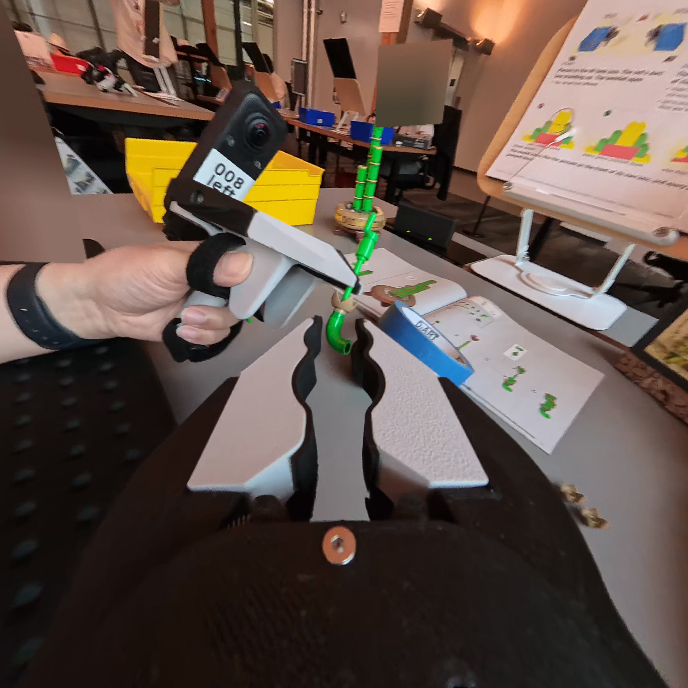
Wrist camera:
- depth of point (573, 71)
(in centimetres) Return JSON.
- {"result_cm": 38.8}
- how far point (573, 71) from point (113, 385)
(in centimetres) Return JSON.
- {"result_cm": 64.5}
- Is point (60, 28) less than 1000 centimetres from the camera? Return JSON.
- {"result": true}
